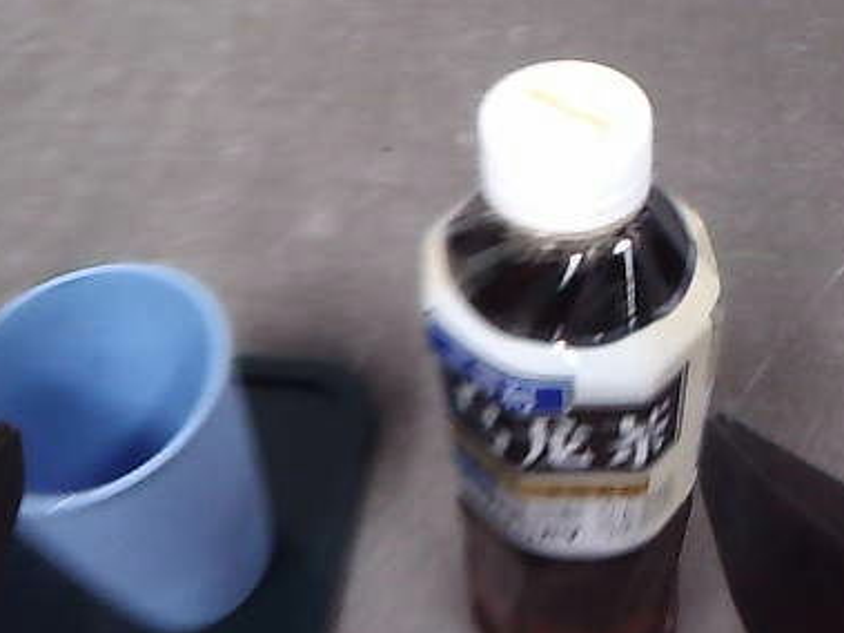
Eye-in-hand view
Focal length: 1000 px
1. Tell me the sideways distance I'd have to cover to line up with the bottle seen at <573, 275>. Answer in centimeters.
Around 3.7 centimeters right.
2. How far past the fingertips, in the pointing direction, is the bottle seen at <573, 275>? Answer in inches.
About 2.4 inches along the axis.
